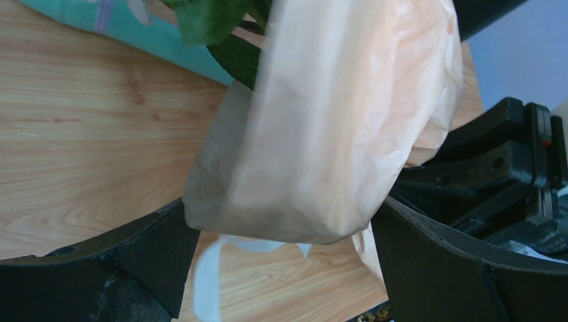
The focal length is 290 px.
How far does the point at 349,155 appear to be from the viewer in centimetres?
9.7

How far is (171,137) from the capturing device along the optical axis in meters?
0.284

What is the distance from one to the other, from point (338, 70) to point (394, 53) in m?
0.030

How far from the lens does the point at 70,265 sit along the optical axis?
0.191 ft

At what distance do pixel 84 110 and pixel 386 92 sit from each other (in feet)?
0.842

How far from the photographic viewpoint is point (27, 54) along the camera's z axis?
0.762ft

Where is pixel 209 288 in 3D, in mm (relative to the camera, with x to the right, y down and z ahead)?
(-77, 120, 278)

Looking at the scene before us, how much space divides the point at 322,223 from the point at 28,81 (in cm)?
27.2

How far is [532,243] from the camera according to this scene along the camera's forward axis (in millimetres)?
172

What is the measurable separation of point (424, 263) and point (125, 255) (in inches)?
3.49

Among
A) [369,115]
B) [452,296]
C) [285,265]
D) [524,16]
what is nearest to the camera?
[452,296]

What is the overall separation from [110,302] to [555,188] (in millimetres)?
197

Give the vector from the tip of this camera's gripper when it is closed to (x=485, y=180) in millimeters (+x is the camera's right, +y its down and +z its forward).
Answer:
(108, -9, 6)

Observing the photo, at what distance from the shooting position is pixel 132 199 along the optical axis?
0.255 meters

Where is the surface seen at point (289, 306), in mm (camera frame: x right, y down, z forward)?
(0, 159, 321)

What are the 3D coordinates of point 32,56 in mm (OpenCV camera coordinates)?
(-210, -88, 234)

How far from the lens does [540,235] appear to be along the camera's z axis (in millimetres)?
165

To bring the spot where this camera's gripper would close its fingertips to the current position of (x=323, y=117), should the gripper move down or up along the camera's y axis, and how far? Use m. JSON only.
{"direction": "up", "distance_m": 0.031}

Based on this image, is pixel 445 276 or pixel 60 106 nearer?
pixel 445 276

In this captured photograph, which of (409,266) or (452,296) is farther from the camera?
(409,266)

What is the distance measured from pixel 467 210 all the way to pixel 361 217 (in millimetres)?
113

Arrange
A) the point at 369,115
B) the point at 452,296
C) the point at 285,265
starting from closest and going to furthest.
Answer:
the point at 452,296 → the point at 369,115 → the point at 285,265

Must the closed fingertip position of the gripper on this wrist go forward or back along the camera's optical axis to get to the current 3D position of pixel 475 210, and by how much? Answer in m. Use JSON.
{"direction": "forward", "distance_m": 0.025}

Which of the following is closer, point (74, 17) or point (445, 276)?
point (445, 276)

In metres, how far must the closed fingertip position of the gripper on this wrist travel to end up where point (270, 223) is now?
0.055

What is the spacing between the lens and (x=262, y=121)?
85mm

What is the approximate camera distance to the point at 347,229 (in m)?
0.103
